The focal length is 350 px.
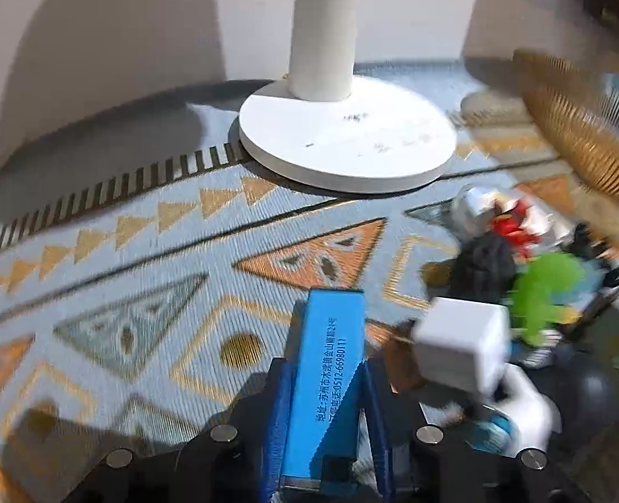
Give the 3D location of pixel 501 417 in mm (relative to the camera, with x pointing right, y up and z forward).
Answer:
(63, -54, 92)

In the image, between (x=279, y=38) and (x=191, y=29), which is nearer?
(x=191, y=29)

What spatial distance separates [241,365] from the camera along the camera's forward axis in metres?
0.131

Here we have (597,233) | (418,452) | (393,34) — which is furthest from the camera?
(393,34)

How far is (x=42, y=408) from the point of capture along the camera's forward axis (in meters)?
0.108

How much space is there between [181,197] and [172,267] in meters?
0.052

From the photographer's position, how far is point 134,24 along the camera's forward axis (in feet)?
0.671

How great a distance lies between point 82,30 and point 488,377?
0.334 meters

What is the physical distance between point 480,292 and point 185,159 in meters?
0.194

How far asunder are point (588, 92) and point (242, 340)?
0.468m

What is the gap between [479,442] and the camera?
94 mm

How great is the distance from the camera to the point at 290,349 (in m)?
0.137

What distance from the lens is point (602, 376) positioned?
0.305ft

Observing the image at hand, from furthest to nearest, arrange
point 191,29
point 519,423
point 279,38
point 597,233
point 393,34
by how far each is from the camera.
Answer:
point 393,34 → point 279,38 → point 191,29 → point 597,233 → point 519,423

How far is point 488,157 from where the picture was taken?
24.3 cm

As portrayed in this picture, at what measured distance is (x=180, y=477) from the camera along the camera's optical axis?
0.191 feet

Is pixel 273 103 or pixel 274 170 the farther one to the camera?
pixel 273 103

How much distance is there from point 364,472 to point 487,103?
364mm

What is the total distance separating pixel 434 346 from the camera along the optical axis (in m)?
0.111

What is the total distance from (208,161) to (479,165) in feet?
0.633

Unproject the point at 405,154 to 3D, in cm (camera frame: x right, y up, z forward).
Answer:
(5.8, 6.1, 20.4)

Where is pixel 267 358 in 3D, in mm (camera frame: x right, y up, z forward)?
(-17, -42, 133)

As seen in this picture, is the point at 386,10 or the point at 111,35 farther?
the point at 386,10
